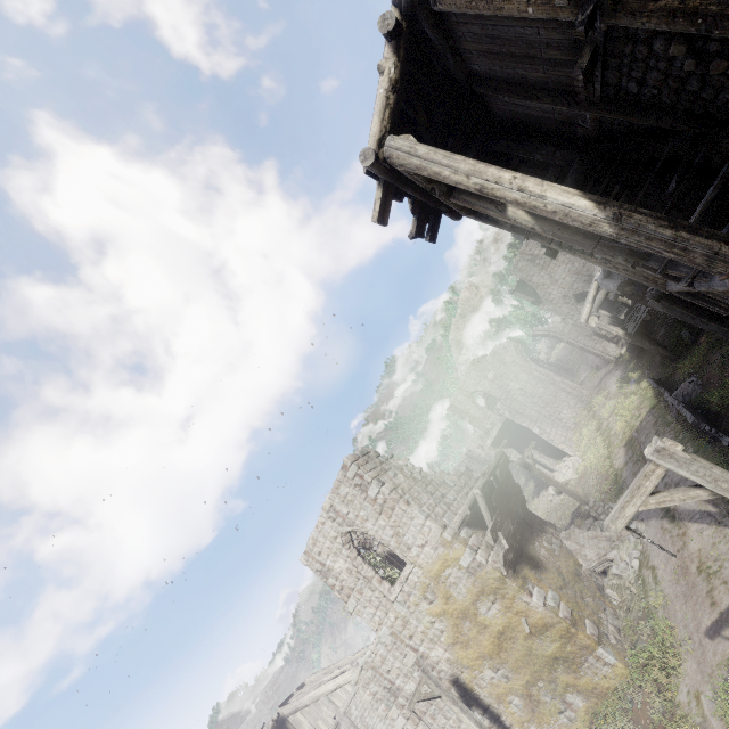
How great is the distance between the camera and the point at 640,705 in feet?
32.6

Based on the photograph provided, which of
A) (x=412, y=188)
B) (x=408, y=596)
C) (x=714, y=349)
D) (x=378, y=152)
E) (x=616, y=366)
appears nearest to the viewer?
(x=378, y=152)

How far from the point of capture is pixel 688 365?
17219 mm

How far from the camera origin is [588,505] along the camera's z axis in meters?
17.4

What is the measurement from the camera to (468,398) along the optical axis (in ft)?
122

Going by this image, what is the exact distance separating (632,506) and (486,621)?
34.8 feet

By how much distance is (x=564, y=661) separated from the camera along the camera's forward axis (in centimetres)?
1184

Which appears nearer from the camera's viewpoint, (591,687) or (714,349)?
(591,687)

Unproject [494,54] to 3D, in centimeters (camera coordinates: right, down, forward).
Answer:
(221, -526, 618)

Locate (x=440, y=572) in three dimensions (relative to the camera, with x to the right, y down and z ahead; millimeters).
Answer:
(2864, 7860, 13781)

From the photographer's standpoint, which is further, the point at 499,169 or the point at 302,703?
the point at 302,703

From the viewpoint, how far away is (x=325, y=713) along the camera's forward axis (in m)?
22.0

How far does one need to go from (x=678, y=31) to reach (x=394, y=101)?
365 centimetres

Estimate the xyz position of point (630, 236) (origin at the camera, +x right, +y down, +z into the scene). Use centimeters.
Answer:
(330, -159, 453)

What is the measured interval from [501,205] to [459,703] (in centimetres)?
1533

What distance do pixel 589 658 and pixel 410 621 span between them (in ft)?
20.3

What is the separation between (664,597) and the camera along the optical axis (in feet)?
36.6

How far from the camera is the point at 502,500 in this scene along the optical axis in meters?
14.9

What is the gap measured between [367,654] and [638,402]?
2002 cm

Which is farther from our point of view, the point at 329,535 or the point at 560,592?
the point at 329,535

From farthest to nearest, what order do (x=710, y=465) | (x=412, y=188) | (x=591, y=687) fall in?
(x=591, y=687) → (x=412, y=188) → (x=710, y=465)

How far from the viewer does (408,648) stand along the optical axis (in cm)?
1476

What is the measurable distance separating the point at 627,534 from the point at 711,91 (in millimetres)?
15595
